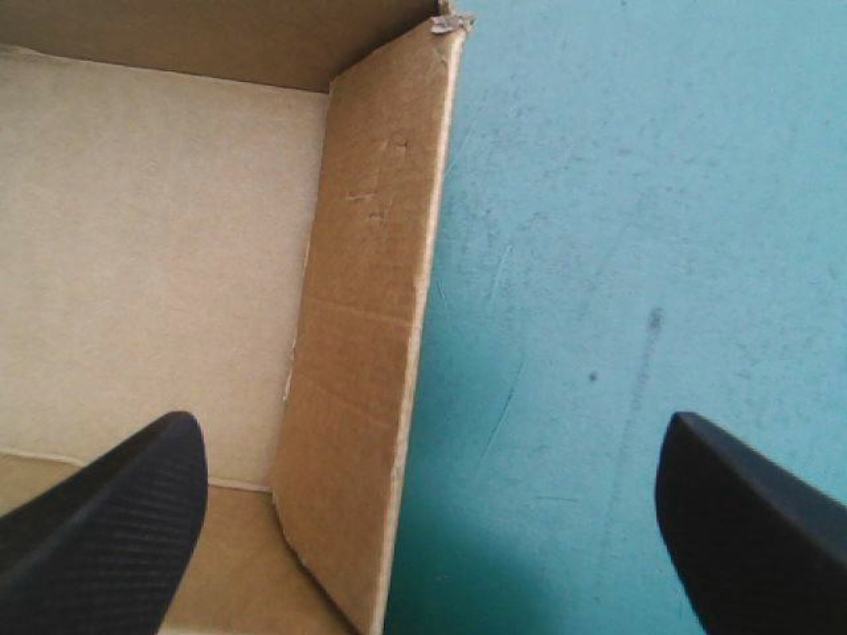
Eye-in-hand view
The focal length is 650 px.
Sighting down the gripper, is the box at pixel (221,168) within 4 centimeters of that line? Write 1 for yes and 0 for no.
0
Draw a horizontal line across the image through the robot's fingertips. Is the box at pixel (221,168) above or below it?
above
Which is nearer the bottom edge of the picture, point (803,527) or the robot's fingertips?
point (803,527)
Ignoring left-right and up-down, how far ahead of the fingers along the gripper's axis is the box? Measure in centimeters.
18.9 centimeters
